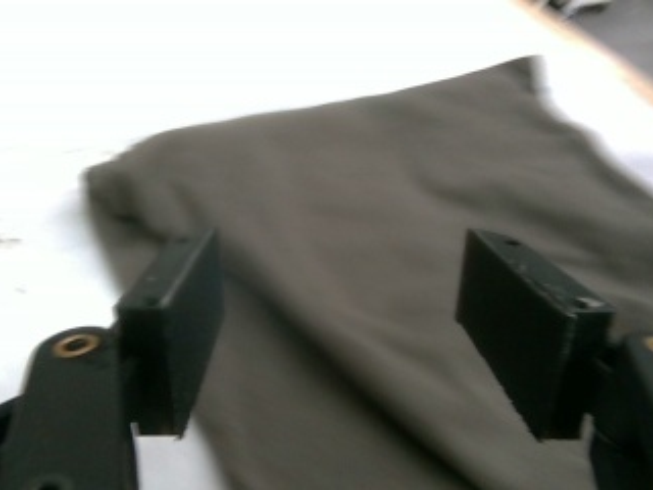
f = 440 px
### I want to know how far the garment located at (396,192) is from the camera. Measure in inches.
9.0

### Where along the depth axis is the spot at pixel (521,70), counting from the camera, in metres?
0.344

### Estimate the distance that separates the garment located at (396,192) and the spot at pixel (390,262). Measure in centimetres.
4.5

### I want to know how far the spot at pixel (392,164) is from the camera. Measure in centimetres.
24.2

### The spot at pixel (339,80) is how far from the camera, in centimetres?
28.7

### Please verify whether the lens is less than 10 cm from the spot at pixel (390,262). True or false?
False.

